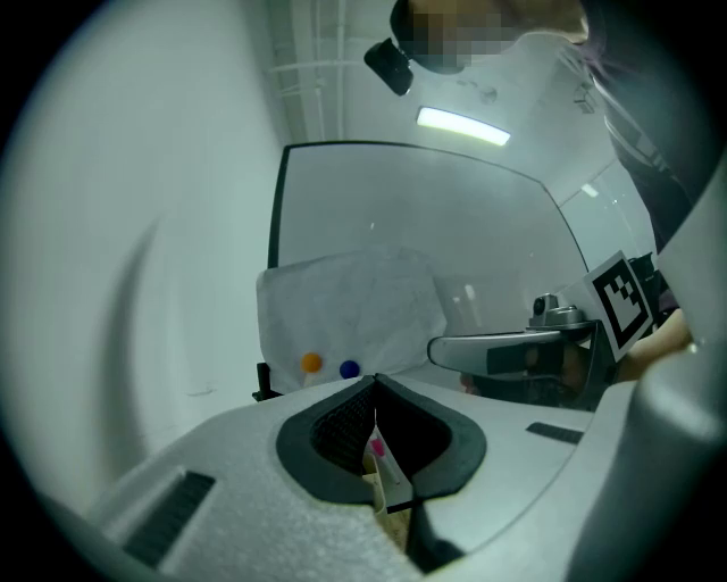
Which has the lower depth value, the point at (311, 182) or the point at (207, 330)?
the point at (311, 182)
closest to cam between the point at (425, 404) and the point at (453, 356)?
the point at (425, 404)
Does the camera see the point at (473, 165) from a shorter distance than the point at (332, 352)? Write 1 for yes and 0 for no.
0
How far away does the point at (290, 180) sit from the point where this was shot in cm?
about 35.4 centimeters
